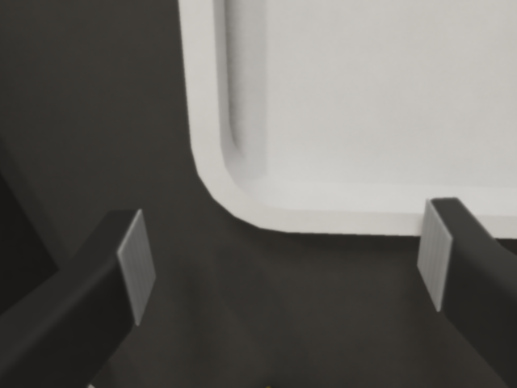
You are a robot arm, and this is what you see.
> What planar move lines the claw up with the tray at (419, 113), no forward motion?
3.8 centimetres to the right, then 2.4 centimetres up
> Which sits nearest the claw tips: the surface at (381, 293) or the surface at (375, 369)?
The surface at (381, 293)
> Lateral offset, tool tip to the surface at (47, 109)?
6.7 centimetres to the left
> how far up or down should you move the gripper, in its own frame, to line up on the surface at (47, 109)?
2.4 centimetres up
> How far forward must the end effector still travel before its fingertips draw level with the tray?
Around 2.5 centimetres
